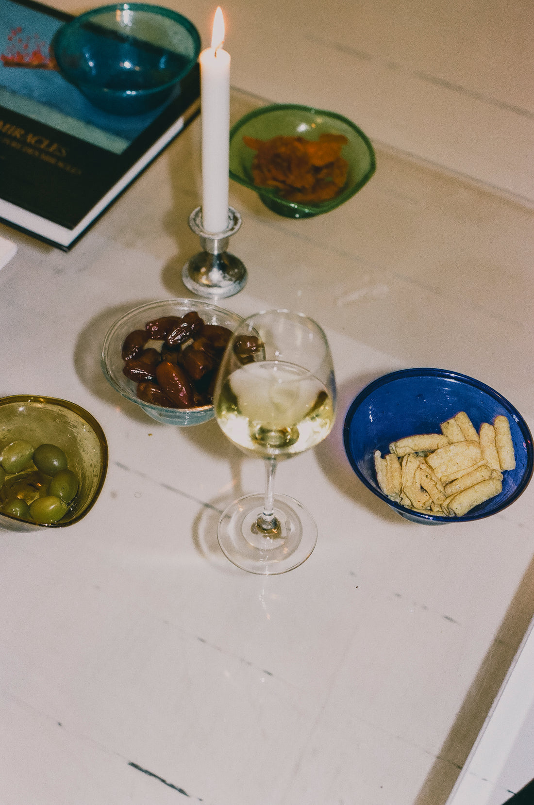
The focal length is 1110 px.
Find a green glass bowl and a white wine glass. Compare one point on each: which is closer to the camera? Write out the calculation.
Green glass bowl: pixel (307, 129), depth ~ 96.7 cm
White wine glass: pixel (274, 431), depth ~ 71.6 cm
Depths: 71.6 < 96.7
Answer: white wine glass
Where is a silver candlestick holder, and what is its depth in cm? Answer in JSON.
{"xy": [214, 260], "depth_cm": 89.5}
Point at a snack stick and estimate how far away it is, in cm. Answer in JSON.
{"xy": [418, 443], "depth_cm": 80.3}
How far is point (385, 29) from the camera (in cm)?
117.0
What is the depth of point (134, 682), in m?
0.742
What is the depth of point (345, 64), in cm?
110.9
